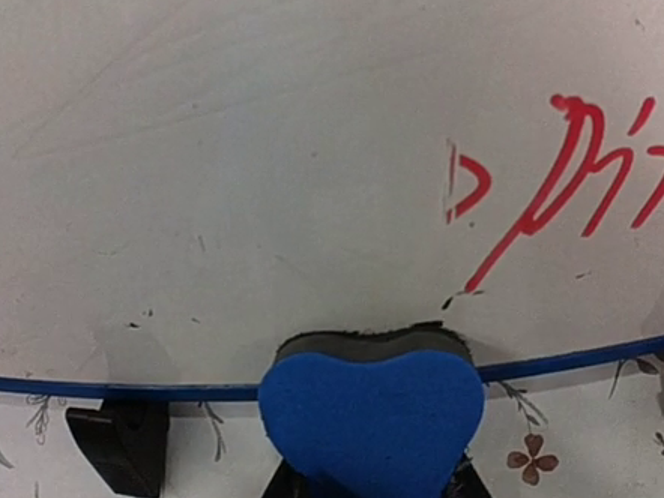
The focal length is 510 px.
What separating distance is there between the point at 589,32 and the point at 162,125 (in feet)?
0.190

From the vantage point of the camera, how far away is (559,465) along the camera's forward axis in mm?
113

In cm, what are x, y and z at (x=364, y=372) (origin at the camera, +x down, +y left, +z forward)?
(2.0, -0.5, 8.1)

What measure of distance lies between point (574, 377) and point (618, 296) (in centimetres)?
4.2

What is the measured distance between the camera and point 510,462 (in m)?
0.115

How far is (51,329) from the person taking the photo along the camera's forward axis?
0.092 meters

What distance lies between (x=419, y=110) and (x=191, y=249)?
0.134 feet

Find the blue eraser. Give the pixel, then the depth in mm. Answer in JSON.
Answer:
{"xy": [370, 419], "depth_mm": 81}

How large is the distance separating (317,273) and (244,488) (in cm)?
6.9

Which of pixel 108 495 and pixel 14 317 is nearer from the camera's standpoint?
pixel 14 317

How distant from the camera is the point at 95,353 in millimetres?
96

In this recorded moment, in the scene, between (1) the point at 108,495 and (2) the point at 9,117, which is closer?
(2) the point at 9,117

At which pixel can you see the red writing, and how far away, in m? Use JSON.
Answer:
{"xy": [612, 194], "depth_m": 0.074}

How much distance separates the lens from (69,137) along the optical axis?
0.065 m

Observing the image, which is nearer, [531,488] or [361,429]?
[361,429]

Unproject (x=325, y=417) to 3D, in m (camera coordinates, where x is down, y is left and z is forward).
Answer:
(0.028, 0.001, 0.082)

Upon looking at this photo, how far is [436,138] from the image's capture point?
0.067 m

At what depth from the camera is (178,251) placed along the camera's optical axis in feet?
0.259

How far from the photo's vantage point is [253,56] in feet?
0.194
